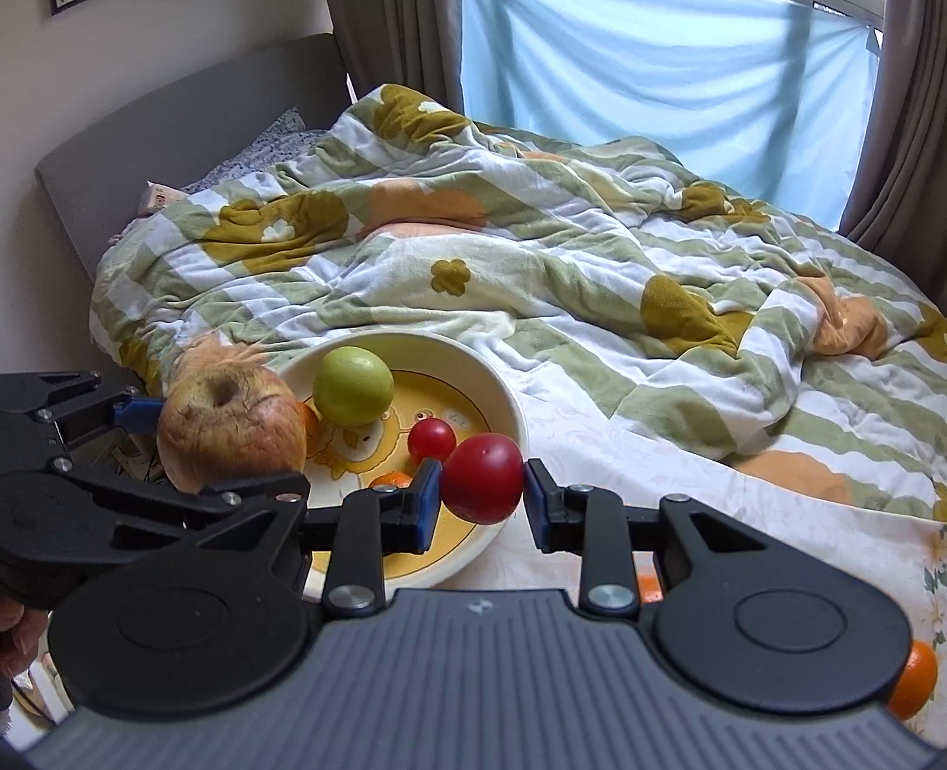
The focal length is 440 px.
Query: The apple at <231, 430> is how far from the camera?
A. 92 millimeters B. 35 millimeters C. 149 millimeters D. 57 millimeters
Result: C
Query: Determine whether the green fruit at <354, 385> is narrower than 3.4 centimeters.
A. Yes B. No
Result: B
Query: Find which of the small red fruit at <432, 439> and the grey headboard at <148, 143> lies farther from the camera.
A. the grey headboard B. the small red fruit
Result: A
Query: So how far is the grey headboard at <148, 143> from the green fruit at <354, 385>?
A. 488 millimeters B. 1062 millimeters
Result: B
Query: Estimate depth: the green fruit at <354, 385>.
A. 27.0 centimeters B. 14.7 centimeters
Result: A
